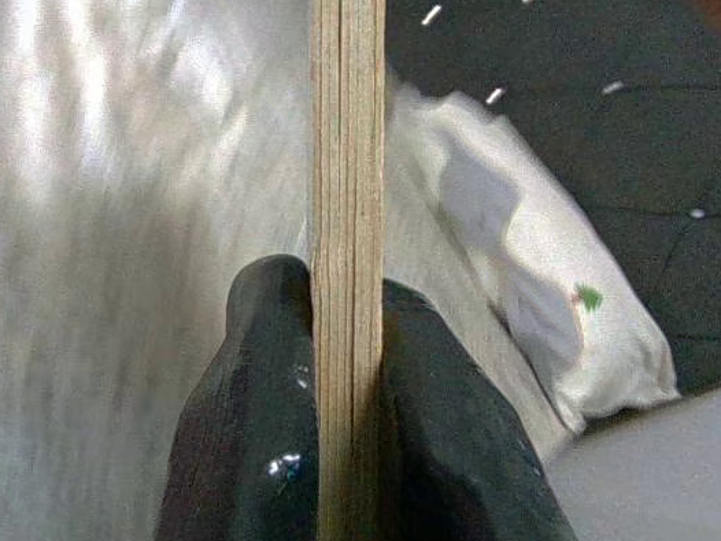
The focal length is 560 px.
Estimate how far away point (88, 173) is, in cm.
26.2
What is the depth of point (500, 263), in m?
0.88
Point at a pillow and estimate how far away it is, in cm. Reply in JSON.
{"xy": [572, 312], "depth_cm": 81.8}
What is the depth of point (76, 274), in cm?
22.2
